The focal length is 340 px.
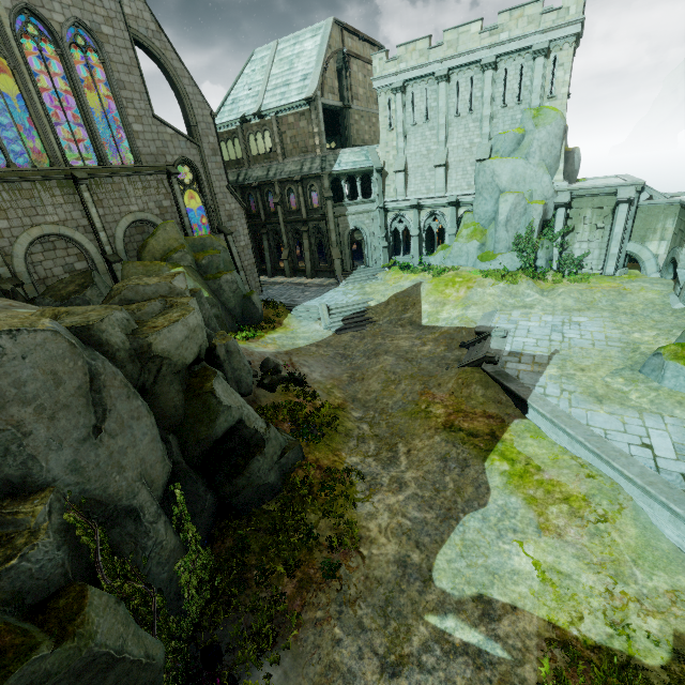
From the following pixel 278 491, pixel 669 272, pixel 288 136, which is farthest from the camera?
pixel 288 136

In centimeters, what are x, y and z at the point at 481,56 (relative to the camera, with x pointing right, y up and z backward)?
(953, 1968, -2355)

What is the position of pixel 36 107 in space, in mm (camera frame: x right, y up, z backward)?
(-15139, 11640, -16969)

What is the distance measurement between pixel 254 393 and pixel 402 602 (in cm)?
979

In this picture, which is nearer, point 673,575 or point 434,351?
point 673,575

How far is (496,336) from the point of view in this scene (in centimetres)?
1836

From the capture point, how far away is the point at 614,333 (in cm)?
1730

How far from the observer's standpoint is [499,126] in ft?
81.4

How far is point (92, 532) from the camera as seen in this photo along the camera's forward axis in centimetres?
630

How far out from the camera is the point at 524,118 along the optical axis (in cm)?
2361

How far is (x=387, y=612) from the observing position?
340 inches

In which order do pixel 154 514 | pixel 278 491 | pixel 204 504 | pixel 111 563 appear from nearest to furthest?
1. pixel 111 563
2. pixel 154 514
3. pixel 204 504
4. pixel 278 491

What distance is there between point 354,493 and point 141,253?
1888 centimetres

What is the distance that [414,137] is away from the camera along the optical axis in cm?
2786

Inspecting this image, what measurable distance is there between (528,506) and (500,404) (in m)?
4.77

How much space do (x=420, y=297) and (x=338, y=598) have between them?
19606 mm

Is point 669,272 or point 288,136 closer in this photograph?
point 669,272

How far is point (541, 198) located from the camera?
23938mm

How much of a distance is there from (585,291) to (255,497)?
2288 centimetres

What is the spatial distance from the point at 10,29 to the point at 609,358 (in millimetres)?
31276

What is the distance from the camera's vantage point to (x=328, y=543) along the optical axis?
10266 mm

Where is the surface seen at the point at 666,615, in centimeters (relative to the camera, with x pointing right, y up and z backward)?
(718, -606, -759)
